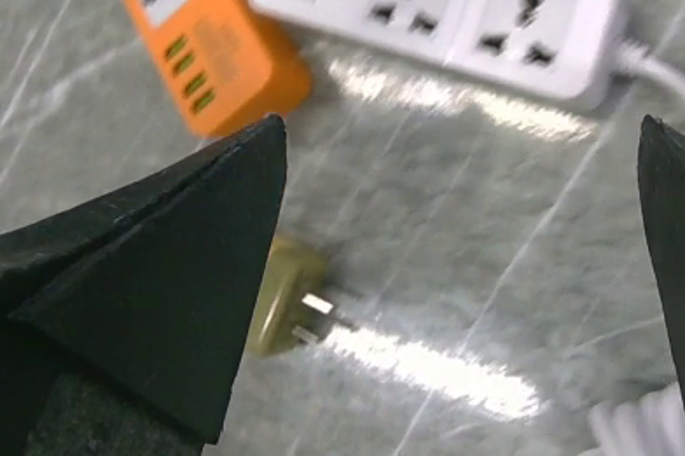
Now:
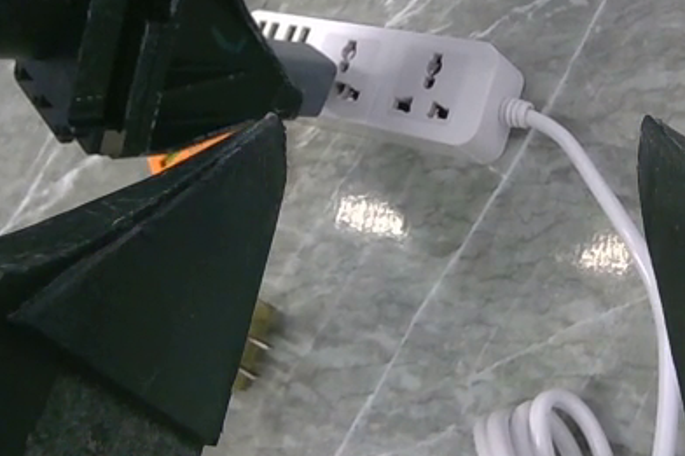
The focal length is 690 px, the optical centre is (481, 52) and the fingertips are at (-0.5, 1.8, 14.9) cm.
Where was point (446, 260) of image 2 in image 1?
[536, 219]
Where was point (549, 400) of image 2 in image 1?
[681, 396]
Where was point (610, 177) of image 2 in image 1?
out of view
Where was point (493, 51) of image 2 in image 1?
out of view
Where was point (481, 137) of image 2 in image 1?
[590, 87]
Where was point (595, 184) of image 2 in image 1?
out of view
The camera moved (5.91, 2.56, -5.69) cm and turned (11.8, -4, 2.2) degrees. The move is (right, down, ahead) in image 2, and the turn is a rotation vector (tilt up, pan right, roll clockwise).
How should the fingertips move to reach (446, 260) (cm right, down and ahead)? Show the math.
Same point in image 1: (536, 219)
Lens distortion: small
Without the rotation = (536, 219) rotated by (-11.8, 4, -2.2) degrees = (601, 379)
Disparity in x = 601 - 446 = 155 px
Pixels from centre = 601 - 481 = 120 px
Depth = (focal length · move right - pixels from centre · move ahead) / disparity = (690 · 5.91 - 120 · (-5.69)) / 155 = (4077.9 - (-682.8)) / 155 = 4760.7 / 155 = 30.7 cm
Right of the camera = (x - centre x) · depth / focal length = (446 - 481) · 30.7 / 690 = -1.6 cm
Down from the camera = (y - centre y) · depth / focal length = (260 - 52) · 30.7 / 690 = 9.3 cm
From the fingertips = (right, down, depth) - fingertips = (-1.6, 9.3, 30.7) - (-0.5, 1.8, 14.9) = (-1.1, 7.5, 15.8) cm
Between the fingers? no
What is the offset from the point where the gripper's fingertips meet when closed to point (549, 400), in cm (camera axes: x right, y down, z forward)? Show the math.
Same point in image 1: (681, 396)
Lens distortion: small
Without the rotation = (681, 396) rotated by (-11.8, 4, -2.2) degrees = (786, 599)
Disparity in x = 786 - 549 = 237 px
Pixels from centre = 786 - 481 = 305 px
Depth = (focal length · move right - pixels from centre · move ahead) / disparity = (690 · 5.91 - 305 · (-5.69)) / 237 = (4077.9 - (-1735.45)) / 237 = 5813.35 / 237 = 24.5 cm
Right of the camera ≈ 2.5 cm
Down from the camera ≈ 12.5 cm
From the fingertips = (right, down, depth) - fingertips = (2.5, 12.5, 24.5) - (-0.5, 1.8, 14.9) = (3.0, 10.7, 9.6) cm
Between the fingers? no
